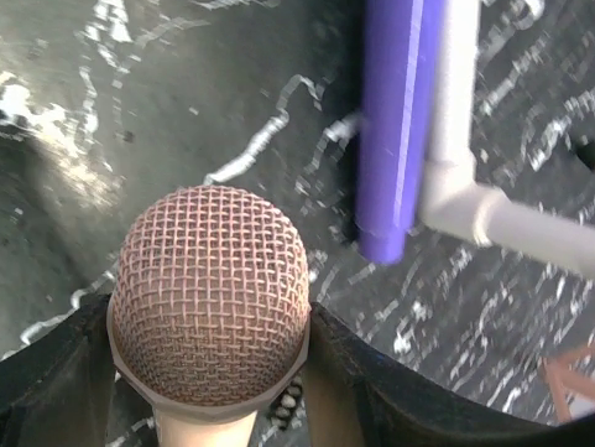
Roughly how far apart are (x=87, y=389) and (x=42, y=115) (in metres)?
0.11

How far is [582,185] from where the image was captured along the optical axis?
0.56 m

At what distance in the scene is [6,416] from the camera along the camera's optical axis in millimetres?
66

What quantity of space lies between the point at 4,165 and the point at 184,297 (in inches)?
4.34

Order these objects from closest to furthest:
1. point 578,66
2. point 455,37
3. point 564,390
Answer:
point 455,37 → point 578,66 → point 564,390

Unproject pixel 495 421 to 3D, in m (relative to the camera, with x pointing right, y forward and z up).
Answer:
(0.026, 0.075, -0.027)

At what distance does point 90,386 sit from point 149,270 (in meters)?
0.03

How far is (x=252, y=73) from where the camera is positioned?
237 millimetres

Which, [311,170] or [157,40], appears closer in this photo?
[157,40]

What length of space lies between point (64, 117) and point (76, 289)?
69 mm

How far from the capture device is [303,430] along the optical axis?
14.13 inches

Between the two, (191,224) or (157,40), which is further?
(157,40)

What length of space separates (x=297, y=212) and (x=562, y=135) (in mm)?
308

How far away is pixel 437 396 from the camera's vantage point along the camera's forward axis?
0.09m

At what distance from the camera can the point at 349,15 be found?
268 millimetres

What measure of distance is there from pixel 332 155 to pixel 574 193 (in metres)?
0.36

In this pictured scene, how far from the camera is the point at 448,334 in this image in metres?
0.47

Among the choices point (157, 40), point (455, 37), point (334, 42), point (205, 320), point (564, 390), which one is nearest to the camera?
point (205, 320)

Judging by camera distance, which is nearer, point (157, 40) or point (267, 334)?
point (267, 334)

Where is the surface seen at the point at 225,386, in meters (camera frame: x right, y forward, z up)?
(-0.015, 0.108, -0.034)

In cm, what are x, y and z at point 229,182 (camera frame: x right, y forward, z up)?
(-3.2, 24.6, 1.9)

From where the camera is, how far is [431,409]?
0.259 ft

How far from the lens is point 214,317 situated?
0.342ft
